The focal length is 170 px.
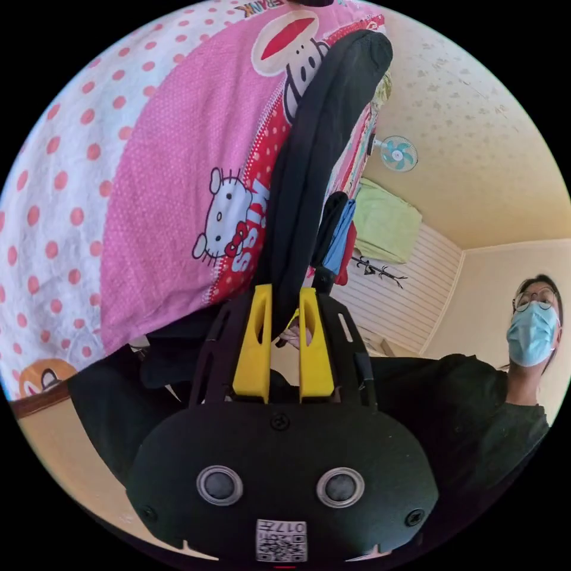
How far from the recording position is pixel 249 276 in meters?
0.211

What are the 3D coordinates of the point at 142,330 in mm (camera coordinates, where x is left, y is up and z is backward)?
(129, -34, -112)

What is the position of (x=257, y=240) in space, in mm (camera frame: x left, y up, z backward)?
(37, 62, -195)

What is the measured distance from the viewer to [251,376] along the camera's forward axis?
0.066 m

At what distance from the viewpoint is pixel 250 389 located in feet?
0.200

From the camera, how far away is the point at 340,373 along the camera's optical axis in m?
0.067

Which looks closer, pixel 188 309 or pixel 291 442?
pixel 291 442

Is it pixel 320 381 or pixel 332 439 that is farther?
pixel 320 381

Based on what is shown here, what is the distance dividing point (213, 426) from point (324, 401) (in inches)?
1.73

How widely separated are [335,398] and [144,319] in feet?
0.482

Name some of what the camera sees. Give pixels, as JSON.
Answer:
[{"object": "bedspread", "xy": [148, 178]}, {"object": "pants", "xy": [315, 173]}, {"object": "fan", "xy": [397, 153]}, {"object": "person", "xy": [476, 404]}]

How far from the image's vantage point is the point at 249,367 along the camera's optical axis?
69mm

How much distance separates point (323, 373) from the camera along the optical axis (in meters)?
0.068

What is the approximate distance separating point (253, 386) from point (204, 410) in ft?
0.073

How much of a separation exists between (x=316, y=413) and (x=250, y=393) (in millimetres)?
28

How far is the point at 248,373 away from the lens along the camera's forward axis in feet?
0.219

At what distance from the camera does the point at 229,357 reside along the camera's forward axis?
0.235 ft

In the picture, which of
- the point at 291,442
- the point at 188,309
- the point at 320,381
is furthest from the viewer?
the point at 188,309
